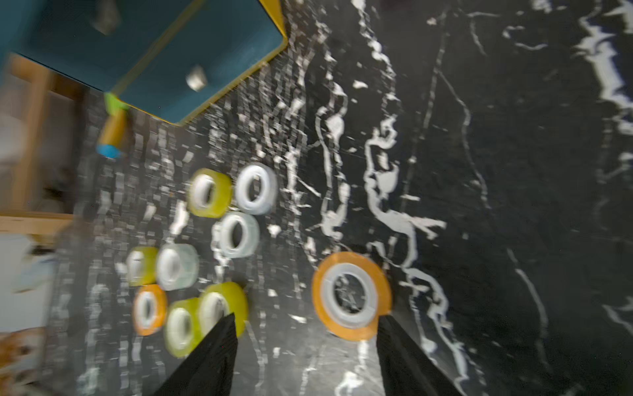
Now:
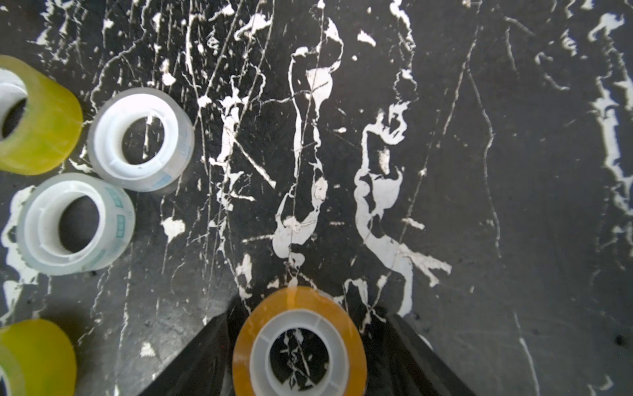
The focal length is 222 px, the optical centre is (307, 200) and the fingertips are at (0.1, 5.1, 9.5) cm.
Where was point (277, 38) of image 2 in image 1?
[308, 109]
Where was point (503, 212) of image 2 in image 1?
[487, 171]
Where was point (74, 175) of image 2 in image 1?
[232, 212]
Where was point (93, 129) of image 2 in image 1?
[235, 189]
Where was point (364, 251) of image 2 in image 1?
[377, 223]
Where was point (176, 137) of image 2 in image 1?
[267, 183]
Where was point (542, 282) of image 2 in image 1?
[537, 221]
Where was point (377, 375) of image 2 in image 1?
[398, 302]
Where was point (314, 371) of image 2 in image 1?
[357, 301]
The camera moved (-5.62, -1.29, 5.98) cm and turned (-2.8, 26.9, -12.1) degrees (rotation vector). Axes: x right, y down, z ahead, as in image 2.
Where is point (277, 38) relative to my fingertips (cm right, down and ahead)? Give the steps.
In image 1: (308, 109)
Lens distortion: small
With the camera's turn undone = (308, 109) rotated by (2.8, -26.9, 12.1) degrees = (219, 77)
Disparity in x = 219 − 277 = -58 px
Pixels from centre = 219 − 307 = -88 px
Depth = (focal length × move right − pixels from centre × move ahead) ÷ disparity = (222 × (-5.62) − (-88) × 5.98) ÷ (-58) = (-1247.64 − (-526.24)) ÷ (-58) = -721.4 ÷ (-58) = 12.4 cm
Right of the camera ≈ -1.7 cm
Down from the camera ≈ -8.4 cm
Offset = (right, down, depth) − fingertips = (-1.7, -8.4, 12.4) − (0.1, 5.1, 9.5) = (-1.8, -13.5, 2.9) cm
Is that point where the fingertips would close? no
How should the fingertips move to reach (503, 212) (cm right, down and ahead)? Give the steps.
In image 1: (487, 171)
Lens distortion: small
With the camera's turn undone = (487, 171) rotated by (2.8, -26.9, 12.1) degrees = (358, 188)
Disparity in x = 358 − 503 = -145 px
Pixels from centre = 358 − 307 = 51 px
Depth = (focal length × move right − pixels from centre × move ahead) ÷ disparity = (222 × (-5.62) − 51 × 5.98) ÷ (-145) = (-1247.64 − 304.98) ÷ (-145) = -1552.62 ÷ (-145) = 10.7 cm
Right of the camera = (x − centre x) × depth ÷ focal length = (503 − 307) × 10.7 ÷ 222 = 9.4 cm
Down from the camera = (y − centre y) × depth ÷ focal length = (212 − 200) × 10.7 ÷ 222 = 0.6 cm
Offset = (right, down, depth) − fingertips = (9.4, 0.6, 10.7) − (0.1, 5.1, 9.5) = (9.3, -4.5, 1.2) cm
Is that point where the fingertips would close? no
